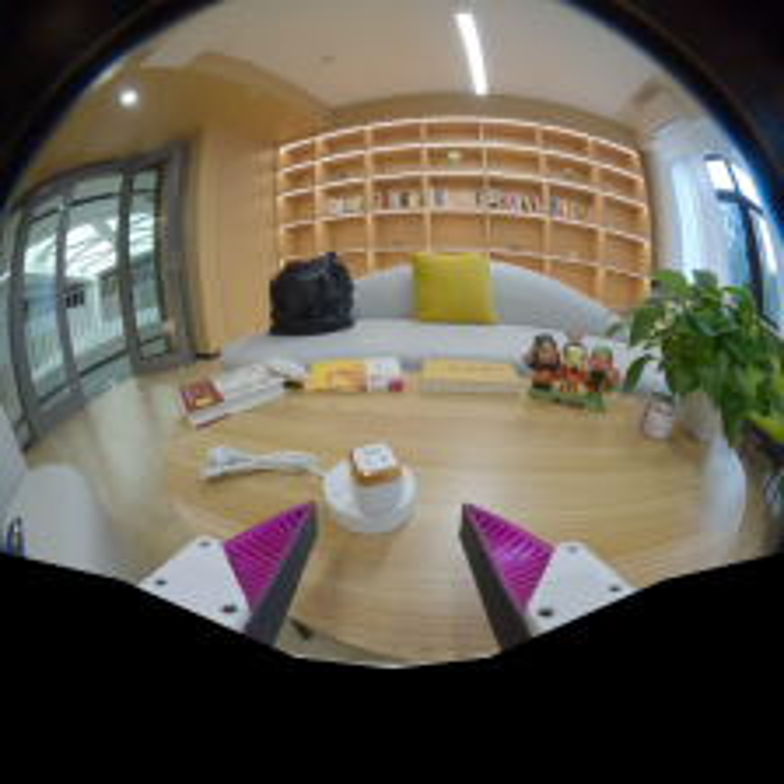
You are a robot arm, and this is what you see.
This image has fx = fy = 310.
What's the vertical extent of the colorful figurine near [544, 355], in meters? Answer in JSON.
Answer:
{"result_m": 0.116}
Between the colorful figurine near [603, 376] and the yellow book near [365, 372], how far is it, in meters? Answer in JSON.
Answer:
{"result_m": 0.495}
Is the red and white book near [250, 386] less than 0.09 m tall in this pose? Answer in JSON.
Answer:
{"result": true}
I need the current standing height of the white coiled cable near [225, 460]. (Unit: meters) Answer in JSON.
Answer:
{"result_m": 0.038}
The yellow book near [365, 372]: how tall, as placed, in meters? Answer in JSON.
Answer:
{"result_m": 0.022}
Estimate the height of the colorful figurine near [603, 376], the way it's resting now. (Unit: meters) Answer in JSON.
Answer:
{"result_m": 0.110}
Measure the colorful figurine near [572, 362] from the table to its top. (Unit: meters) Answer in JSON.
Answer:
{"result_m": 0.124}
